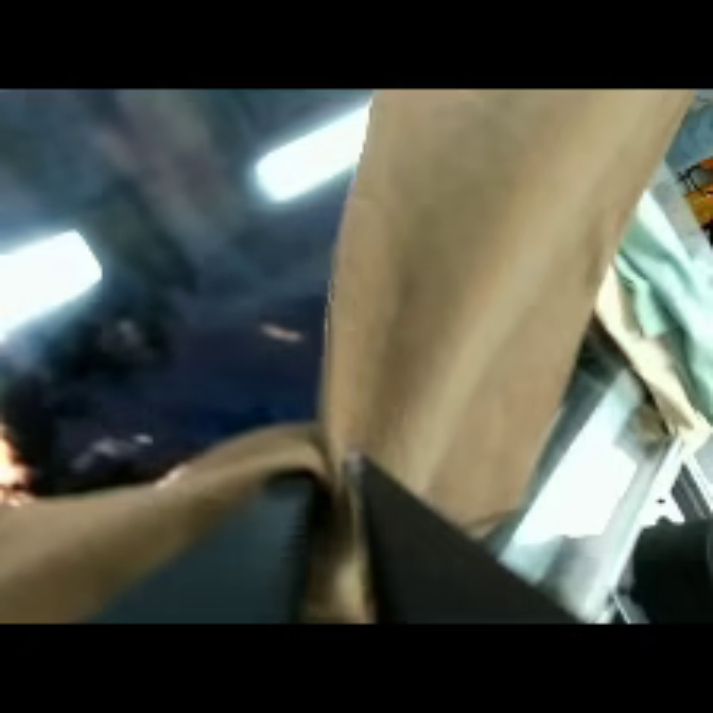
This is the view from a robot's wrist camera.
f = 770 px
### Tell me which of point x=647, y=253 and point x=36, y=176 is more distant from the lens.
point x=647, y=253

### camera to point x=148, y=307 distance pls
Give it in mm.
472

### From the camera, how far is point x=682, y=561 in mm?
663

### Check whether point x=23, y=329 lies at a greater depth than point x=249, y=281.
No

### Checking: how far is point x=246, y=291 from my camera right now in mm?
522

### Any idea how far point x=249, y=281 is from point x=36, y=176 in mm?
149

### Tell me how far it is between point x=682, y=561 and point x=647, y=253. Give it in mm.
310

